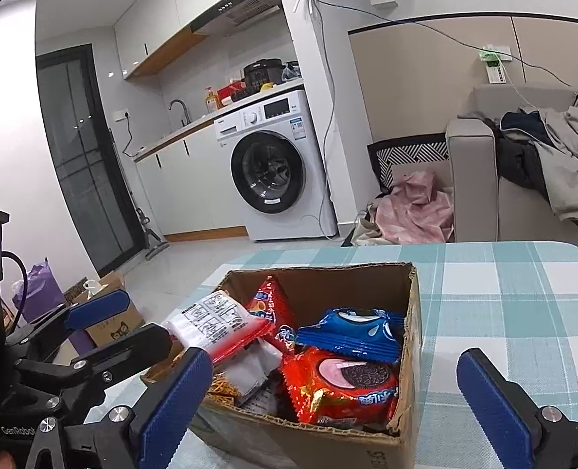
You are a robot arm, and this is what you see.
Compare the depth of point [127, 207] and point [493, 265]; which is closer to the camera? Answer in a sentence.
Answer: Point [493, 265] is closer to the camera.
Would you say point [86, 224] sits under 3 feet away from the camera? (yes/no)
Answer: no
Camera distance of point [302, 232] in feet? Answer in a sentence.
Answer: The depth is 5.8 feet.
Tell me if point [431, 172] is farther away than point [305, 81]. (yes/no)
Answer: yes
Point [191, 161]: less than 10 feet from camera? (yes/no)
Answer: yes
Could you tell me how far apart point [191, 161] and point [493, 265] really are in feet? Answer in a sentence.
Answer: They're about 6.8 feet apart.
